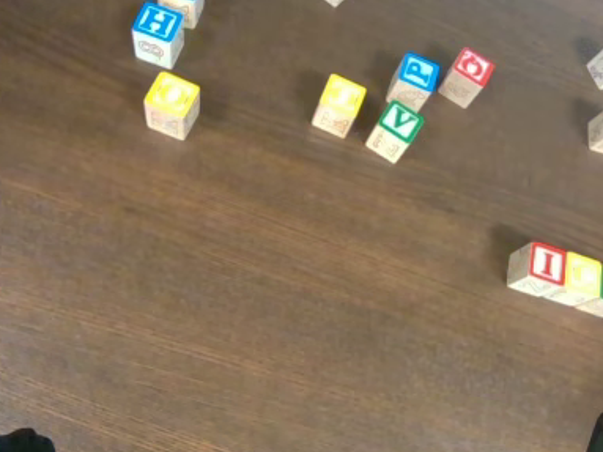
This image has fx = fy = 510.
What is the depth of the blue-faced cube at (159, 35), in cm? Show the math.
Real size ≈ 3.7 cm
Opposite edges: (132, 26), (183, 43)
Size in the image = √((183 − 132)² + (43 − 26)²) = 54 px
Distance = focal length × real size / size in the image = 510 × 3.7 / 54 = 34.9 cm
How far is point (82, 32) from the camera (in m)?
0.393
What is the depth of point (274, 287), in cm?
36.4
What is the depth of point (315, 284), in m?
0.371
